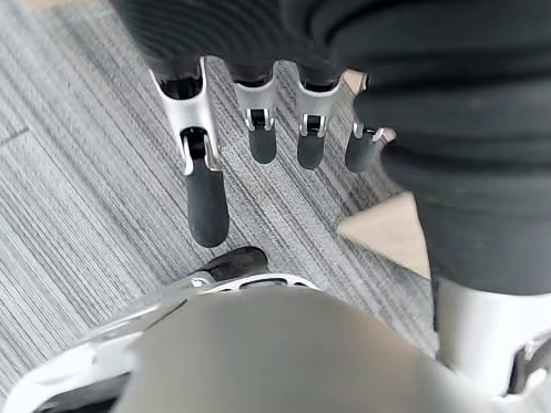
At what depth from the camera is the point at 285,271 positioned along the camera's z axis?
60.5 cm

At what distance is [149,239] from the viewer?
1.914 feet

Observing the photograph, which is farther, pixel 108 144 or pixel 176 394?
pixel 108 144

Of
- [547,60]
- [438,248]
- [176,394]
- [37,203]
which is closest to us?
[547,60]

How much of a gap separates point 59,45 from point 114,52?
0.279 feet

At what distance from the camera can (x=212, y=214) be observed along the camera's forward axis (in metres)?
0.140

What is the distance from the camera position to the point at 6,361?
526 mm

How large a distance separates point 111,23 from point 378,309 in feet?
2.205

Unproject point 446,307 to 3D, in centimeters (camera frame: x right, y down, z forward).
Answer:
(3.6, 2.1, 7.0)

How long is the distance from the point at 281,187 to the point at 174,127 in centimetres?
50.2

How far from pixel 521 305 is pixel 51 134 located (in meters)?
0.677

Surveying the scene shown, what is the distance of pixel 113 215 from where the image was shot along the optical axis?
58.2cm

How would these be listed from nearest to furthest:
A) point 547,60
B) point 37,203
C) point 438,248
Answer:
point 547,60 < point 438,248 < point 37,203

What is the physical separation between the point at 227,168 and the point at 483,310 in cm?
57.8

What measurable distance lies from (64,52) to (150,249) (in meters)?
0.349

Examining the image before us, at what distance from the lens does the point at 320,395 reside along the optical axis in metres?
0.077

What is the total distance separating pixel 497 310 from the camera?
0.200 feet

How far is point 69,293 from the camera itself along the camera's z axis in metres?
0.554

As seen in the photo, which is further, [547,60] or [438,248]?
[438,248]

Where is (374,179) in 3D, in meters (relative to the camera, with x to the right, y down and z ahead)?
(0.185, -0.049, 0.654)

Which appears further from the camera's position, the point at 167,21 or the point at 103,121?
the point at 103,121

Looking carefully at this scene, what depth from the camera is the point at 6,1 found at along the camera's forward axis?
60.9cm

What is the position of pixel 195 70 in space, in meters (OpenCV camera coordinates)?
(-0.024, -0.041, 0.112)
